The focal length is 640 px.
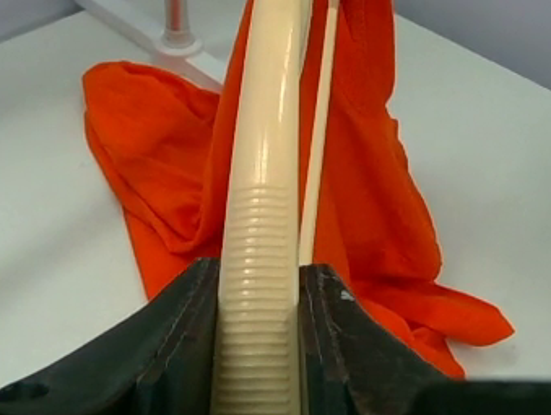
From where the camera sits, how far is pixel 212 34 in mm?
759

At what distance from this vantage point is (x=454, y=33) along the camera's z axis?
85.6cm

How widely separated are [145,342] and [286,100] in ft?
0.20

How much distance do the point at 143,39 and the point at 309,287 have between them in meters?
0.65

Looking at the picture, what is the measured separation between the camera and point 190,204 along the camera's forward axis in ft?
1.76

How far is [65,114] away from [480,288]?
423 millimetres

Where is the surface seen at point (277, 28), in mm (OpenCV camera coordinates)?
(0, -38, 136)

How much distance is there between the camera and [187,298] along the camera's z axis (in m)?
0.11

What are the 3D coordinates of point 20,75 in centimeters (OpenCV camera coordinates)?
(-26.6, -13.8, 66.3)

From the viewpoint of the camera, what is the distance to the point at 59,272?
49.8cm

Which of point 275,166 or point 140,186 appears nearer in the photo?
point 275,166

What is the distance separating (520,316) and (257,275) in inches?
17.96

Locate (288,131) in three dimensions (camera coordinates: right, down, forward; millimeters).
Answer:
(3, -16, 129)

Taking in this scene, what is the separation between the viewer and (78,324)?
468 mm

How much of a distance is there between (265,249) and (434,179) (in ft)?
1.74

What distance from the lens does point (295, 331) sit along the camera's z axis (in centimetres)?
11.5

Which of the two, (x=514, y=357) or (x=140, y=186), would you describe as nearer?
(x=514, y=357)

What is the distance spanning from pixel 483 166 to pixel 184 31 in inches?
13.59

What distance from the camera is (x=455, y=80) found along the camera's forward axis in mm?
749

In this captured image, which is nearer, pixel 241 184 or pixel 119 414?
pixel 119 414

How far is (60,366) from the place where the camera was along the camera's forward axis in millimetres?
84

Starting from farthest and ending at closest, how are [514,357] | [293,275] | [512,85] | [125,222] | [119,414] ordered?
[512,85] > [125,222] > [514,357] > [293,275] > [119,414]

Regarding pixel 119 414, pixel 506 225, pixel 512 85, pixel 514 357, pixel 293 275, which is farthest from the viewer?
pixel 512 85
